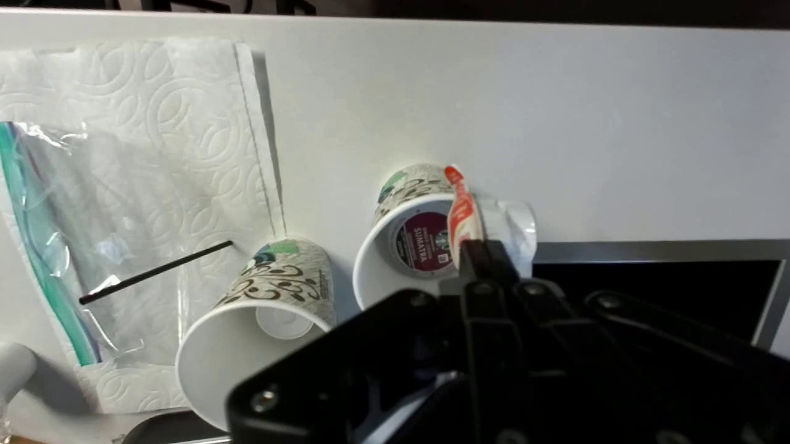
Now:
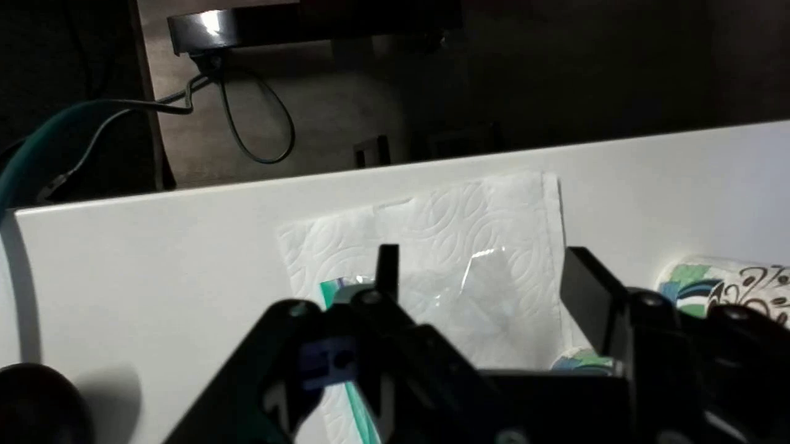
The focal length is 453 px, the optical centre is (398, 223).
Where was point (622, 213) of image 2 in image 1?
[341, 104]
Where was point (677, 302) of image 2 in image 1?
[376, 208]
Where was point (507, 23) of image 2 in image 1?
out of view
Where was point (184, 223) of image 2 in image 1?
out of view
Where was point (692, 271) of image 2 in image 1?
[397, 178]
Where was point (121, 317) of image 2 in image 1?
out of view
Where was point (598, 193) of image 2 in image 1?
[312, 76]
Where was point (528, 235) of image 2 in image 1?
[223, 111]
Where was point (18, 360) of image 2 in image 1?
out of view
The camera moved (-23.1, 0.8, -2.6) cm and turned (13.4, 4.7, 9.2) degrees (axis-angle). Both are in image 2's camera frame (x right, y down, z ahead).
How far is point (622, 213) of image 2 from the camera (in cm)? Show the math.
Same point in image 1: (341, 104)
Lens distortion: small
Without the rotation = (341, 104) rotated by (-13.4, -4.7, -9.2) degrees = (295, 225)
Shift in x = 295 − 622 = -327 px
Pixels from centre = 295 − 398 = -103 px
Depth = (focal length × move right − pixels from centre × move ahead) ÷ shift = (453 × (-23.1) − (-103) × (-2.6)) ÷ (-327) = (-10464.3 − 267.8) ÷ (-327) = -10732.1 ÷ (-327) = 32.8 cm
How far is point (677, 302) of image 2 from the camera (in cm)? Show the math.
Same point in image 1: (376, 208)
Lens distortion: small
Without the rotation = (376, 208) rotated by (-13.4, -4.7, -9.2) degrees = (344, 322)
Shift in x = 344 − 677 = -333 px
Pixels from centre = 344 − 398 = -54 px
Depth = (focal length × move right − pixels from centre × move ahead) ÷ shift = (453 × (-23.1) − (-54) × (-2.6)) ÷ (-333) = (-10464.3 − 140.4) ÷ (-333) = -10604.7 ÷ (-333) = 31.8 cm
